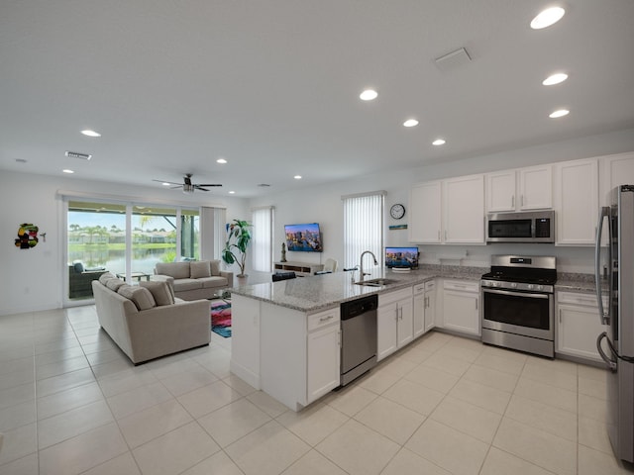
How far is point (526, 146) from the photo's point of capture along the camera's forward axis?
3.88 metres

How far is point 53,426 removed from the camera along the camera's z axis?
219cm

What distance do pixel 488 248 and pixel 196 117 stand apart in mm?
4296

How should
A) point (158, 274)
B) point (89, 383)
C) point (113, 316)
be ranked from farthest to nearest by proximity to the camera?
point (158, 274)
point (113, 316)
point (89, 383)

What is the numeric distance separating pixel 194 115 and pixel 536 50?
292cm

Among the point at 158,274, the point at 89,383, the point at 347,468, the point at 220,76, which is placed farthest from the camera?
the point at 158,274

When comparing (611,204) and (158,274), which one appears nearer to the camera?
(611,204)

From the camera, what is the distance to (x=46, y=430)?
6.98 feet

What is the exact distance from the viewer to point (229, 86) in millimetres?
2357

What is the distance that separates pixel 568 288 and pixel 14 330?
25.4 ft

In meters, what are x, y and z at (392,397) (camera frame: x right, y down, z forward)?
(0.69, 1.47, 2.57)

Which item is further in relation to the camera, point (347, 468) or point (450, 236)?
point (450, 236)

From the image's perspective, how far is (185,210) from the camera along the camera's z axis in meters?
7.79

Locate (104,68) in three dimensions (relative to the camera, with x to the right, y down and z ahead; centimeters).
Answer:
(-159, -126, 210)

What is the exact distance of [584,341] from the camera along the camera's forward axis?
10.2 feet

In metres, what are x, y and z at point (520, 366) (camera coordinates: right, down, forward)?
(2.29, 1.46, 3.16)

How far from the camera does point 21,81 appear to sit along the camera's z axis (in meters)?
2.24

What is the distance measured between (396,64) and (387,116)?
0.89 metres

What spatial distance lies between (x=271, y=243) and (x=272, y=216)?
80cm

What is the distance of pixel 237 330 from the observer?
2.97 metres

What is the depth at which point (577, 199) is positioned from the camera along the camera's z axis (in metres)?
3.32

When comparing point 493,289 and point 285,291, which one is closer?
point 285,291

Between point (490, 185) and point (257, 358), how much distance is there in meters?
3.76
